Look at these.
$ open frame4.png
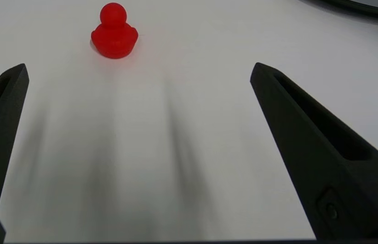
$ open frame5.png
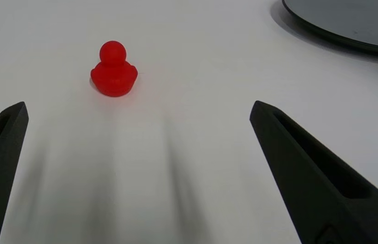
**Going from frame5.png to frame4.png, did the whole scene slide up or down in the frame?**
up

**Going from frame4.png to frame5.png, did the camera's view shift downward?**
no

